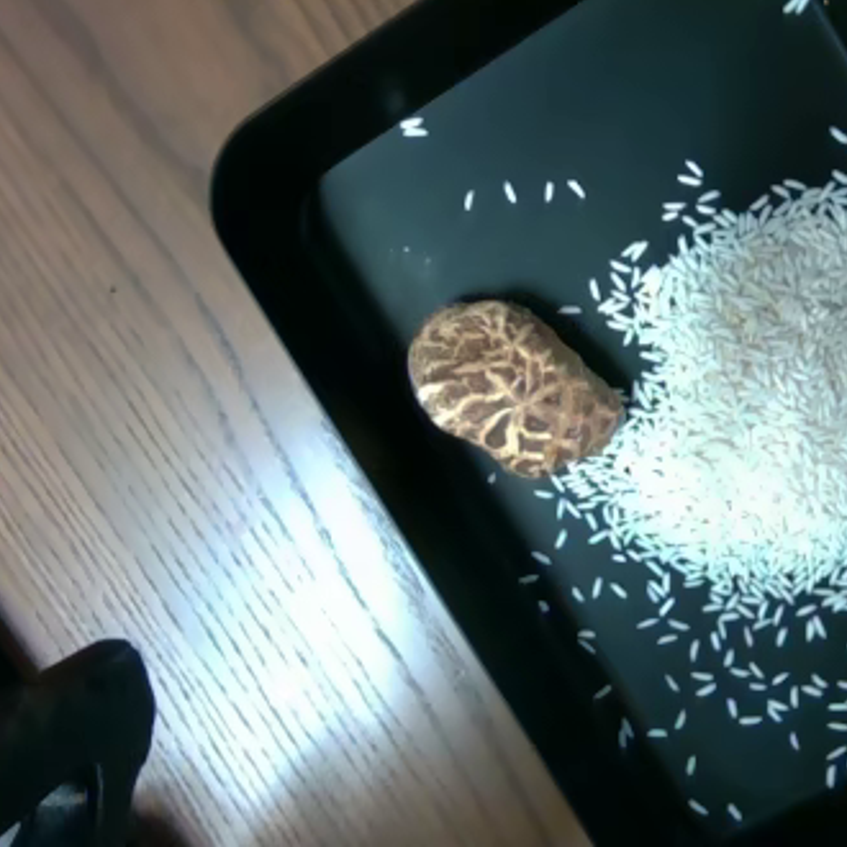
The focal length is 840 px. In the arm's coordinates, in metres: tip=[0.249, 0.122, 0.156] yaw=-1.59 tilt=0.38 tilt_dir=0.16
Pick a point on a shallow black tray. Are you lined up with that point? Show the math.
Shallow black tray: pixel (671, 73)
Spot straight below the gripper: (574, 460)
Gap right in the picture ≈ 0.027 m
Gap up in the picture ≈ 0.113 m
Picture right, in the arm's axes = (cos(yaw), sin(yaw)) = (cos(-1.59), sin(-1.59)) = (-0.019, -1.000)
Picture up, in the arm's axes = (-sin(yaw), cos(yaw)) = (1.000, -0.019)
Move = gap right × picture right + gap up × picture up = 0.027 × (-0.019, -1.000) + 0.113 × (1.000, -0.019) = (0.112, -0.029) m
Target = tip + move = (0.249, 0.122) + (0.112, -0.029) = (0.361, 0.093) m
Length of the move = √(0.112² + (-0.029)²) = 0.116 m
Lined up (within 0.02 m)? 0.116 ≥ 0.02, so no
